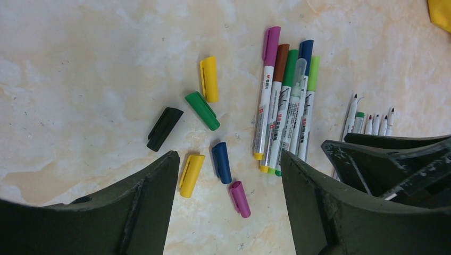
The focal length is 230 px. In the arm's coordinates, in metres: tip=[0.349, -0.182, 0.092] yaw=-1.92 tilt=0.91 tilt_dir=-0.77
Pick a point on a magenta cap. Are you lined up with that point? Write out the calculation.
Magenta cap: at (235, 188)
Going straight down, the gripper lands at: (190, 143)
Gap right in the image ≈ 0.046 m
Gap up in the image ≈ -0.049 m
Image right, in the arm's axes = (cos(yaw), sin(yaw)) = (cos(-1.92), sin(-1.92)) = (-0.342, -0.940)
Image up, in the arm's axes = (-sin(yaw), cos(yaw)) = (0.940, -0.342)
Move = gap right × image right + gap up × image up = 0.046 × (-0.342, -0.940) + (-0.049) × (0.940, -0.342) = (-0.062, -0.026) m
New position = tip + move = (0.349, -0.182) + (-0.062, -0.026) = (0.287, -0.208) m
Distance to move = √((-0.062)² + (-0.026)²) = 0.067 m
Lined up (within 0.02 m)? 0.067 ≥ 0.02, so no
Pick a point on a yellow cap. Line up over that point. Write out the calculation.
Yellow cap: at (194, 161)
Going straight down, the gripper lands at: (190, 143)
Gap right in the image ≈ 0.002 m
Gap up in the image ≈ -0.016 m
Image right, in the arm's axes = (cos(yaw), sin(yaw)) = (cos(-1.92), sin(-1.92)) = (-0.342, -0.940)
Image up, in the arm's axes = (-sin(yaw), cos(yaw)) = (0.940, -0.342)
Move = gap right × image right + gap up × image up = 0.002 × (-0.342, -0.940) + (-0.016) × (0.940, -0.342) = (-0.016, 0.004) m
New position = tip + move = (0.349, -0.182) + (-0.016, 0.004) = (0.333, -0.178) m
Distance to move = √((-0.016)² + 0.004²) = 0.016 m
Already lined up (within 0.02 m)? 0.016 < 0.02, so yes
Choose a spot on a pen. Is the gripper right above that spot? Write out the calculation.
Pen: at (273, 32)
Going straight down, the gripper lands at: (190, 143)
Gap right in the image ≈ 0.084 m
Gap up in the image ≈ 0.112 m
Image right, in the arm's axes = (cos(yaw), sin(yaw)) = (cos(-1.92), sin(-1.92)) = (-0.342, -0.940)
Image up, in the arm's axes = (-sin(yaw), cos(yaw)) = (0.940, -0.342)
Move = gap right × image right + gap up × image up = 0.084 × (-0.342, -0.940) + 0.112 × (0.940, -0.342) = (0.077, -0.117) m
New position = tip + move = (0.349, -0.182) + (0.077, -0.117) = (0.426, -0.299) m
Distance to move = √(0.077² + (-0.117)²) = 0.140 m
Lined up (within 0.02 m)? 0.140 ≥ 0.02, so no
